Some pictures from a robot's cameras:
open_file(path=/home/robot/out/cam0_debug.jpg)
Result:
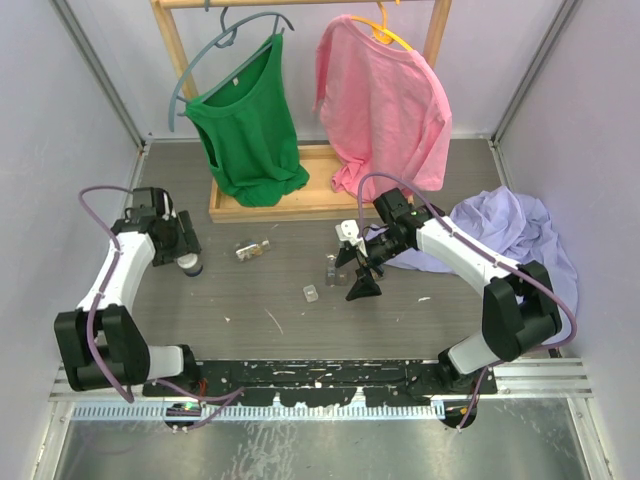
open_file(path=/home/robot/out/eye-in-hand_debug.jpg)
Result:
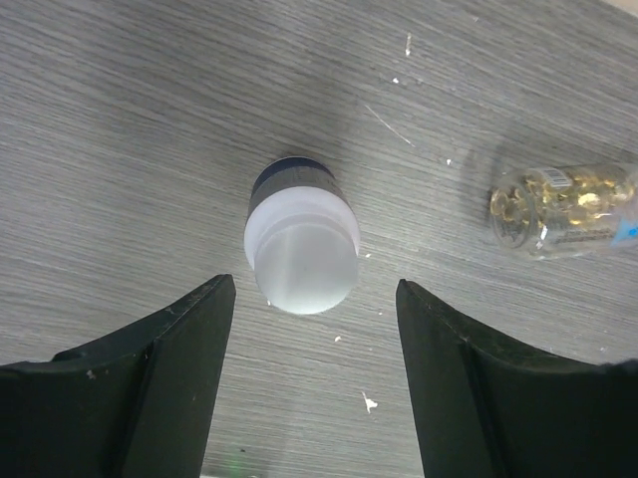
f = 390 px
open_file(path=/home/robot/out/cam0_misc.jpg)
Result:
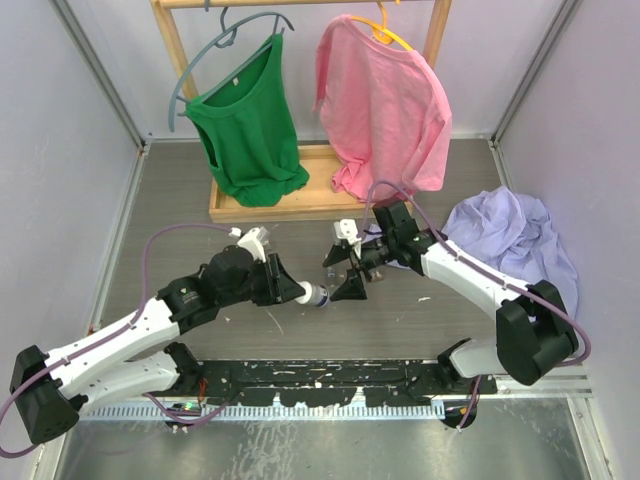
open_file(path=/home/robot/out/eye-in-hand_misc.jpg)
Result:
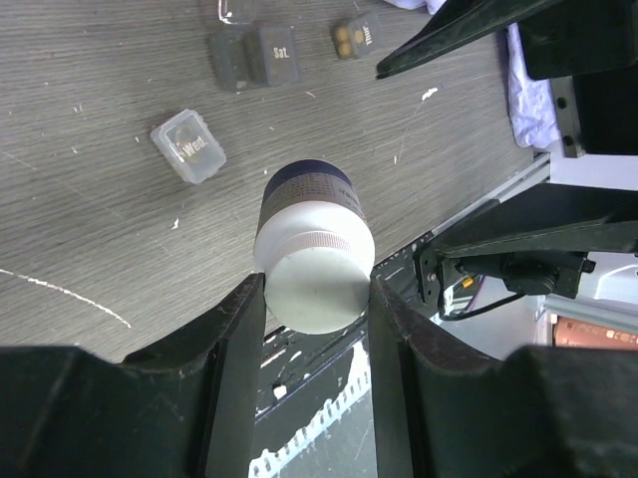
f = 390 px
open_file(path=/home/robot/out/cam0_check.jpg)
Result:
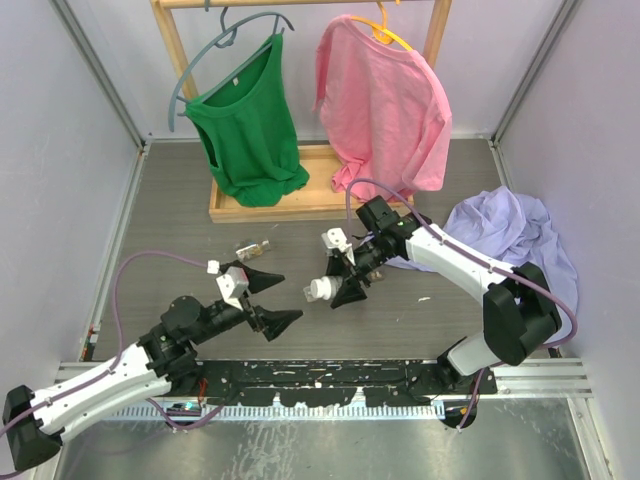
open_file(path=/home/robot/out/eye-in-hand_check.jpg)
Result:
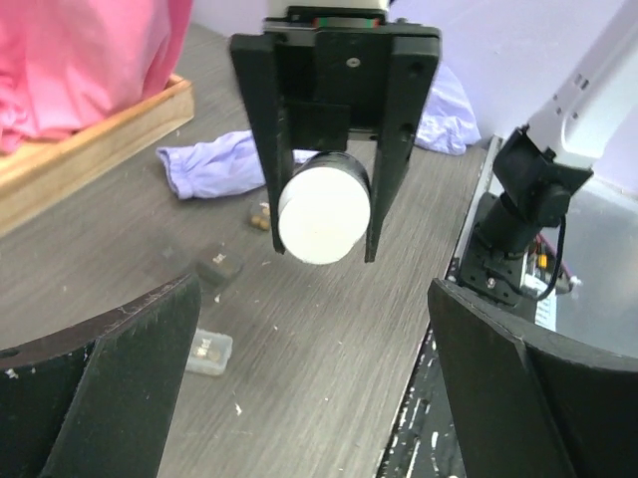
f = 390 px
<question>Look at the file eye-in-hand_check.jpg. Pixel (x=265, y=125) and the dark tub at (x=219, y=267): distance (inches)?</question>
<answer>7.4</answer>
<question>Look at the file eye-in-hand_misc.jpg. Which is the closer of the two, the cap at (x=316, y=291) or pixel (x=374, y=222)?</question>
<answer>cap at (x=316, y=291)</answer>
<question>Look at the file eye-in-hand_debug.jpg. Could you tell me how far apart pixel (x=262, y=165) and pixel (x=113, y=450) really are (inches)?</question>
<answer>6.6</answer>
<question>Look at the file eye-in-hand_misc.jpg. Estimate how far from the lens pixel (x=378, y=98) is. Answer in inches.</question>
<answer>14.6</answer>
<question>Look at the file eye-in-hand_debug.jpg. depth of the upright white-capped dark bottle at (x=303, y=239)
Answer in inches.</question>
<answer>5.5</answer>
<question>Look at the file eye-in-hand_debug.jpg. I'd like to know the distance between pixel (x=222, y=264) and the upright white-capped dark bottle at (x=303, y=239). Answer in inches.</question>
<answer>4.4</answer>
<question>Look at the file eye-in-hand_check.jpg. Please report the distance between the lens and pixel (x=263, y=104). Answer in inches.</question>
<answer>8.0</answer>
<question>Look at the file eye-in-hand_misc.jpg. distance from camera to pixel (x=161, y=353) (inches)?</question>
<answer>3.5</answer>
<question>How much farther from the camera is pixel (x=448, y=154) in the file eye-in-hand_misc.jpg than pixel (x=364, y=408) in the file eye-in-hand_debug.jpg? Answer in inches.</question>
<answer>6.6</answer>
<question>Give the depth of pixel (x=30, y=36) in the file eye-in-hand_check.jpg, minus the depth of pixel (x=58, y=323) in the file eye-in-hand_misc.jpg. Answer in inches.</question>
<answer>8.8</answer>
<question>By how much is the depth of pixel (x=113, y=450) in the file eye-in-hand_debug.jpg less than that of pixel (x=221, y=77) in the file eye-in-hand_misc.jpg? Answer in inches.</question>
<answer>7.8</answer>
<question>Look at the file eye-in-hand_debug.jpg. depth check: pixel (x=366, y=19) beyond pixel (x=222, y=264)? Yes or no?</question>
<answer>no</answer>
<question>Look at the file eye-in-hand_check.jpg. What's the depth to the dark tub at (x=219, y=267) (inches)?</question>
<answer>14.3</answer>
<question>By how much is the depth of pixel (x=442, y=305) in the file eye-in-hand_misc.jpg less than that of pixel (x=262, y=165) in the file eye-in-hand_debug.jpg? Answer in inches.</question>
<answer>4.0</answer>
